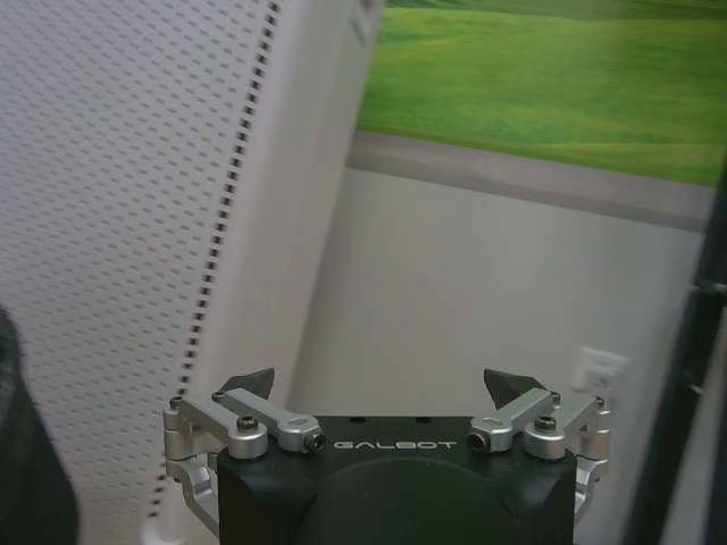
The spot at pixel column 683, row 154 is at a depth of 0.815 m.
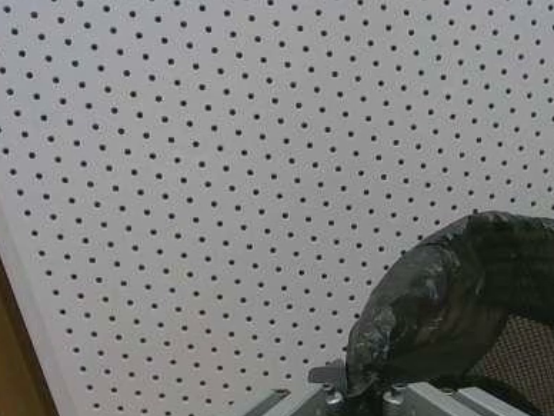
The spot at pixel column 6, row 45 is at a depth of 0.436 m.
